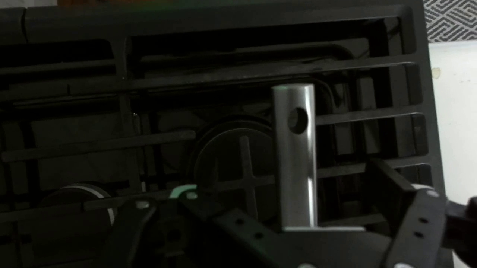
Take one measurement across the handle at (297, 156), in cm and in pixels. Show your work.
True size ≈ 2.2 cm
Opposite edges: (277, 158), (316, 155)
Size in pixels = √((316 - 277)² + (158 - 155)²) = 39 px
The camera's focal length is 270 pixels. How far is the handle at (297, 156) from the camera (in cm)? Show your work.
Distance = focal length × true size / size in pixels = 270 × 2.2 / 39 = 15.2 cm
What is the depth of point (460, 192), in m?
0.320
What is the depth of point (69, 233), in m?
0.282
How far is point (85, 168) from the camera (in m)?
0.296
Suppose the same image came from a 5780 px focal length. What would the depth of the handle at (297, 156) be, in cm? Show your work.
Distance = focal length × true size / size in pixels = 5780 × 2.2 / 39 = 326.1 cm
